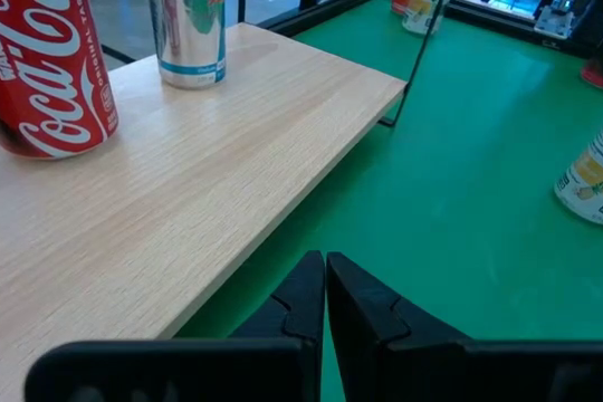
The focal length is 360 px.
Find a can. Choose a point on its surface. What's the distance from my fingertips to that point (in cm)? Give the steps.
Where the fingertips would meet: at (323, 268), depth ≈ 11.0 cm
Can: at (189, 20), depth ≈ 25.0 cm
Ahead = object depth - fingertip depth = 25.0 - 11.0 = 14.0 cm
Right of the fingertips ≈ -8.0 cm
Down from the fingertips ≈ -14.7 cm
Straight-line distance = sqrt(ahead^2 + right^2 + down^2) = sqrt(14.0^2 + (-8.0)^2 + (-14.7)^2) = 21.8 cm
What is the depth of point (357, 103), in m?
0.31
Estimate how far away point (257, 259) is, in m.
0.24
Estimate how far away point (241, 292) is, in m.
0.22
